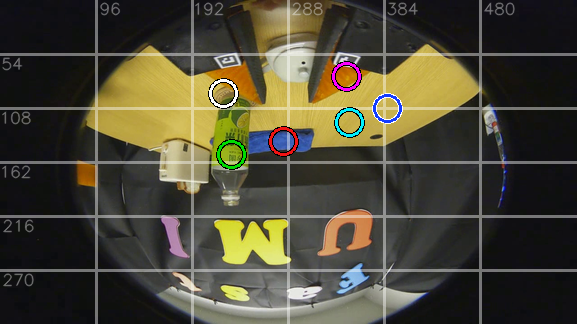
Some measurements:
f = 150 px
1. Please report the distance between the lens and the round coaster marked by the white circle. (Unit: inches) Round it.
It's 8 inches away.
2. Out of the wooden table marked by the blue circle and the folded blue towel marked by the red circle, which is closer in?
Pretty sure it's the wooden table.
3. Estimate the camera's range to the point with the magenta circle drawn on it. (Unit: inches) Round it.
Around 3 inches.
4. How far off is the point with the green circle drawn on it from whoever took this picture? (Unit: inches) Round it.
7 inches.
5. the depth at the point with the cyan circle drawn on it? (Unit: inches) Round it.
The point with the cyan circle drawn on it sits about 14 inches away.
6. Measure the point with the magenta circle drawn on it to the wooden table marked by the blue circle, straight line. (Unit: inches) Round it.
11 inches
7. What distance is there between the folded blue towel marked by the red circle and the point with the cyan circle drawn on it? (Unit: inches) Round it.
Just about 8 inches.
